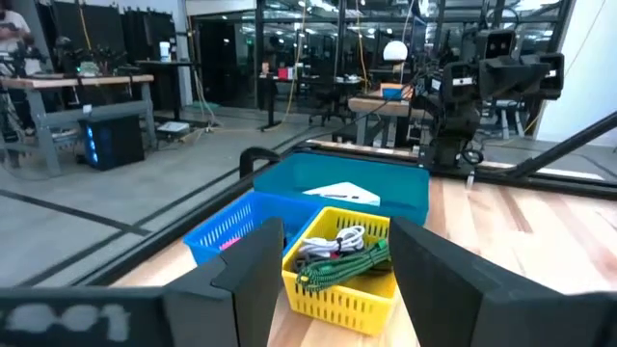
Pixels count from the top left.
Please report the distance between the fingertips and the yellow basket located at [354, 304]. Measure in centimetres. 19.5
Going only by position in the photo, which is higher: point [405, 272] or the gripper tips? the gripper tips
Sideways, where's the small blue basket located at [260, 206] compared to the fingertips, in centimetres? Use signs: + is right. -8.4
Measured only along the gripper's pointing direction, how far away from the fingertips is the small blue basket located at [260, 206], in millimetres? 317
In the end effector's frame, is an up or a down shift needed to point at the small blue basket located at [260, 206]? down
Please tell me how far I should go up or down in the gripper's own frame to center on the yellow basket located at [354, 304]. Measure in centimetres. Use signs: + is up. -14.6
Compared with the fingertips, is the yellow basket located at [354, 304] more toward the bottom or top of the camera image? bottom
